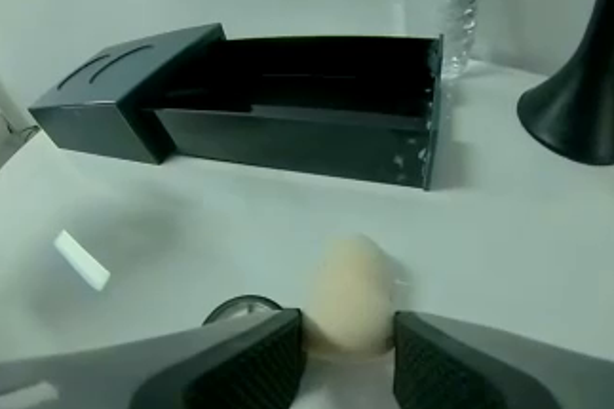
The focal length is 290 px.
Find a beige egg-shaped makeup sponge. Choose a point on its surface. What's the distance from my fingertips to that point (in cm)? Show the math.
Where the fingertips would meet: at (333, 309), depth ~ 10.7 cm
Beige egg-shaped makeup sponge: at (352, 295), depth ~ 11.9 cm
Forward = object depth - fingertip depth = 11.9 - 10.7 = 1.2 cm
Right of the fingertips ~ 0.8 cm
Down from the fingertips ~ 0.0 cm
Straight-line distance = sqrt(forward**2 + right**2 + down**2) = sqrt(1.2**2 + 0.8**2 + 0.0**2) = 1.4 cm
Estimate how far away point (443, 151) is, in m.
0.201
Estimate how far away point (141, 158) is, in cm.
23.4
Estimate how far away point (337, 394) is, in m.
0.108
